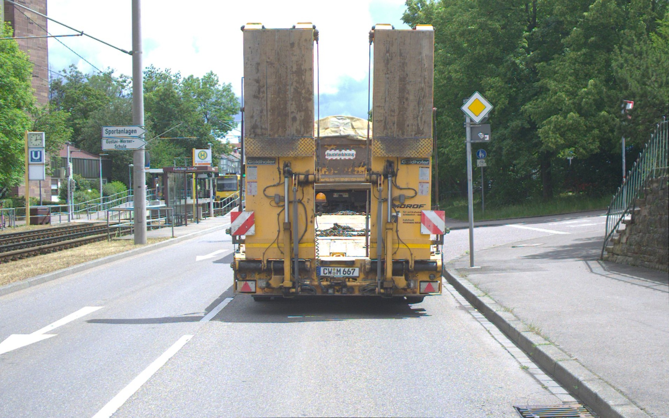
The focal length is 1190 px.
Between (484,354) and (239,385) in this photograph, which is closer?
(239,385)

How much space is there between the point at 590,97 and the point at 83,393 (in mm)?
35719

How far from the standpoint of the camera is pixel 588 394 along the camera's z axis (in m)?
8.68

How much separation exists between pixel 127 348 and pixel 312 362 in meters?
2.02

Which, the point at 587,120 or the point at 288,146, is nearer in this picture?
the point at 288,146

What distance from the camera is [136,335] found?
1278cm

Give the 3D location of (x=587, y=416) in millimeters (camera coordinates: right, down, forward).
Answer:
(1745, 1441, 8167)

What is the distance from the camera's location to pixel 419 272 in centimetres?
1397

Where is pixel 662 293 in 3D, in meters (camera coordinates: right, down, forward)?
(4.22, 1.12, 15.23)

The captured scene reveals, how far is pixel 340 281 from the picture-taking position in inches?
548

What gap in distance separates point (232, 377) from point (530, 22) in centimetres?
4133

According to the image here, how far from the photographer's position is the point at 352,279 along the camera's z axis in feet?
46.8

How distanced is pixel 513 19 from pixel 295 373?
41464mm

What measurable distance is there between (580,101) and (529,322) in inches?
1214

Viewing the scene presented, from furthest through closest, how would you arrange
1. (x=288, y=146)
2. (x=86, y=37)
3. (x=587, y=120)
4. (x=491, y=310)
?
1. (x=587, y=120)
2. (x=86, y=37)
3. (x=491, y=310)
4. (x=288, y=146)

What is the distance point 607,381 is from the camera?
8.90 m

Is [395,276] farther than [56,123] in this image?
No

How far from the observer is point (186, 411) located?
332 inches

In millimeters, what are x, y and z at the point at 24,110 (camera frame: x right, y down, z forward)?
(-15143, -4599, 58671)

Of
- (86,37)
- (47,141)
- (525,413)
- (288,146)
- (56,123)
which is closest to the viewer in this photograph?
(525,413)

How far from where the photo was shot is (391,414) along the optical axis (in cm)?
824

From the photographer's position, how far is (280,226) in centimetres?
1395

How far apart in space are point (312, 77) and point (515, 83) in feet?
115
